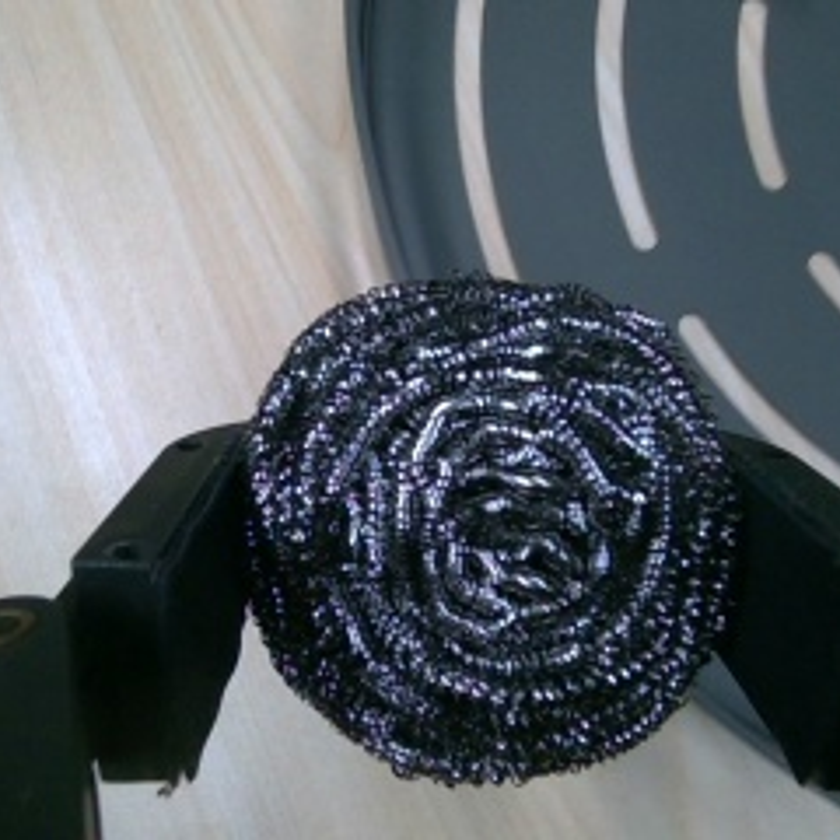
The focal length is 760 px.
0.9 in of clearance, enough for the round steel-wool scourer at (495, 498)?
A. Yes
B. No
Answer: B
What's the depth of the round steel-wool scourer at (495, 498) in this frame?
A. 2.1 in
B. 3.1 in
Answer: B
